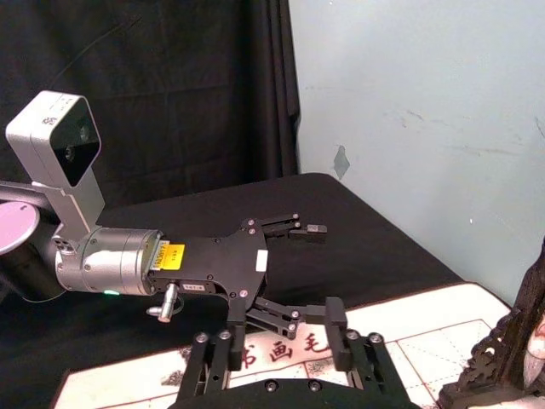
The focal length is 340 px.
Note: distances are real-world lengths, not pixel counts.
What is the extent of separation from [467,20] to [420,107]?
11.6 cm

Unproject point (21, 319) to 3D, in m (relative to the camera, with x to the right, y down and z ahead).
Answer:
(-0.325, 0.151, 0.434)

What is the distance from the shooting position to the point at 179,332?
388 mm

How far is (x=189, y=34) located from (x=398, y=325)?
2.551 ft

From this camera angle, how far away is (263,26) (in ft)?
2.593

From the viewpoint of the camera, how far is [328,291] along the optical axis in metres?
0.424

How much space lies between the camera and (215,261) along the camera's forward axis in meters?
0.282

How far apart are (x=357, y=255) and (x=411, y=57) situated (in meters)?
0.281

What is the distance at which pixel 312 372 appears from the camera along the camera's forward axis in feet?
1.069

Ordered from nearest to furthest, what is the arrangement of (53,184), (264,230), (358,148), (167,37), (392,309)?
(53,184) < (264,230) < (392,309) < (358,148) < (167,37)

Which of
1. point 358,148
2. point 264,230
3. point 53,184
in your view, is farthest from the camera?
point 358,148

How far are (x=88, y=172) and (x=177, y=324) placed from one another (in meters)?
0.241

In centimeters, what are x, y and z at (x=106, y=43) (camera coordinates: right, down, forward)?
(-36.7, -36.1, 74.5)

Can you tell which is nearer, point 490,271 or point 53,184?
point 53,184

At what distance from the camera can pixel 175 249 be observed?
0.968 ft

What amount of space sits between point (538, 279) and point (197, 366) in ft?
0.735

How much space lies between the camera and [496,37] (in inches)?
12.98

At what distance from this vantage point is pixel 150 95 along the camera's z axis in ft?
2.716

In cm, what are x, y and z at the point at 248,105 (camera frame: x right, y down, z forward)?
(-6.2, -27.8, 93.8)

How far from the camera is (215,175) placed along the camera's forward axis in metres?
0.989

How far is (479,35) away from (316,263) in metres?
0.330

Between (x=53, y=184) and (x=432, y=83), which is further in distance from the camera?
(x=432, y=83)
